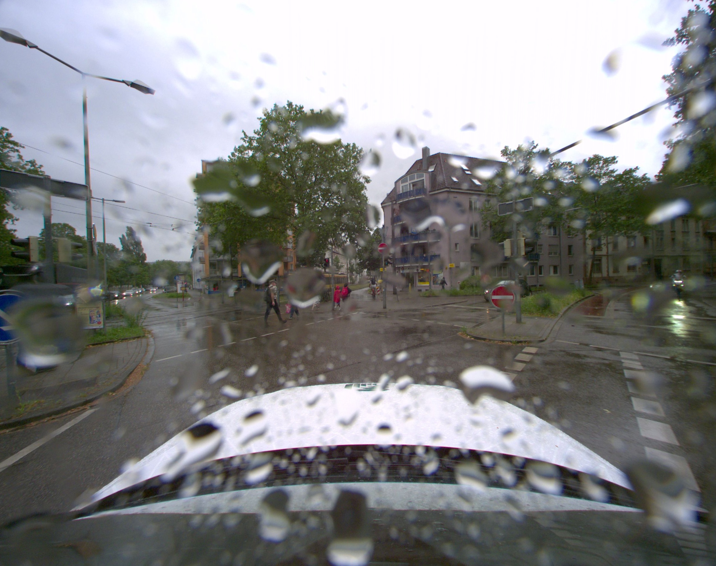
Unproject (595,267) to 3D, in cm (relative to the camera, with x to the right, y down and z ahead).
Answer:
(3463, -199, 3983)

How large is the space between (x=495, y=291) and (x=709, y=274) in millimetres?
73828

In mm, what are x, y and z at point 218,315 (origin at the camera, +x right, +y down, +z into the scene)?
(-13573, 3161, 25215)

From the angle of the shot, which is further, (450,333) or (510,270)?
(510,270)

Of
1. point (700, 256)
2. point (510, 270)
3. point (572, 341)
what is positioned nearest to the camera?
point (572, 341)

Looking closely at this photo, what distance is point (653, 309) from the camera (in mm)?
11418

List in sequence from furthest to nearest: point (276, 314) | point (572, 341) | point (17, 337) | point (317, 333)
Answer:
point (276, 314)
point (317, 333)
point (572, 341)
point (17, 337)

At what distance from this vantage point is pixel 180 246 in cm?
3272

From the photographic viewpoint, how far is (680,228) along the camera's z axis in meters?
46.7

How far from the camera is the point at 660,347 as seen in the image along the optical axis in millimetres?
5784

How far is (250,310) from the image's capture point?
1767cm

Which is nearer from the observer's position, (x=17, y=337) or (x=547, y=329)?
(x=17, y=337)

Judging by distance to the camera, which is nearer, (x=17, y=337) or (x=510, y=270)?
(x=17, y=337)

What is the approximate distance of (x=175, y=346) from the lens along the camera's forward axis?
7157mm

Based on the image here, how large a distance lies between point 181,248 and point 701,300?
45.1m

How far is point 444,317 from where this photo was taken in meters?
7.50

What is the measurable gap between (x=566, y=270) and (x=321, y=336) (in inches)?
1678

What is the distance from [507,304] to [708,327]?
5.98m

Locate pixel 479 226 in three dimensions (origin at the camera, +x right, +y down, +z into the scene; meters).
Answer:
(14.40, -6.76, 33.25)

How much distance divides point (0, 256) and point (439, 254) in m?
39.4

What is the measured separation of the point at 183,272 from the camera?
33040mm

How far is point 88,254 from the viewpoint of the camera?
394cm

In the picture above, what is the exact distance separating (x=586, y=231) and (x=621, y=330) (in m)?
41.4
